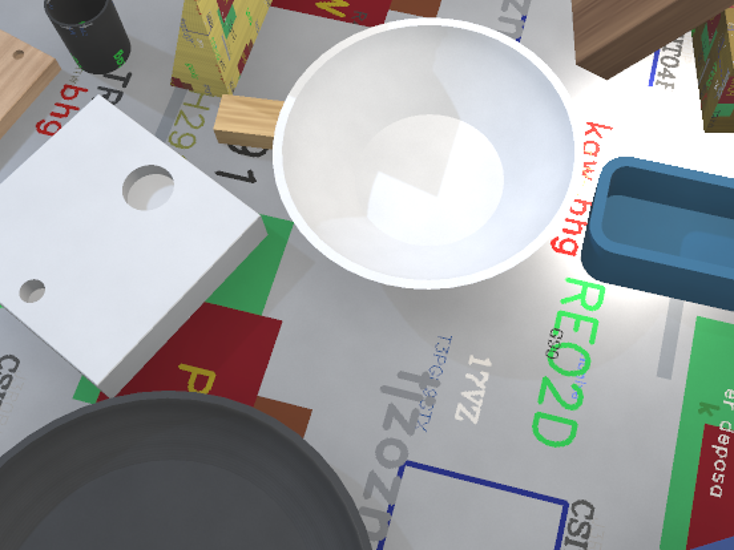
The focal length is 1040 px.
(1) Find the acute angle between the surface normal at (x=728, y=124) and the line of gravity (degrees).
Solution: 90°
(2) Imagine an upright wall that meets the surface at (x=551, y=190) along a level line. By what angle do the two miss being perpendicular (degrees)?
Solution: 49°
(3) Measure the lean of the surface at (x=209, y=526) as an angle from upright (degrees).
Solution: 90°
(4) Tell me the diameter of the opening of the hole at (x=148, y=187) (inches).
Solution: 1 inch
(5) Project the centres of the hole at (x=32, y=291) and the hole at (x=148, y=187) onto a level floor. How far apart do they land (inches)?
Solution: 3 inches
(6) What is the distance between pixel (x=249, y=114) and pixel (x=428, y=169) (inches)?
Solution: 4 inches
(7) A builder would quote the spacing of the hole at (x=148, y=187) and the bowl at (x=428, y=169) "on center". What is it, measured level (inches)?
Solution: 6 inches
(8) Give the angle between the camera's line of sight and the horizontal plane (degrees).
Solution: 67°
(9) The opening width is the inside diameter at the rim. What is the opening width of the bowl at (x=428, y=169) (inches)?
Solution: 6 inches
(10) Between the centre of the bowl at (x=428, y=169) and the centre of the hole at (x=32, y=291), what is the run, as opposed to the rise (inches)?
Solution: 8 inches
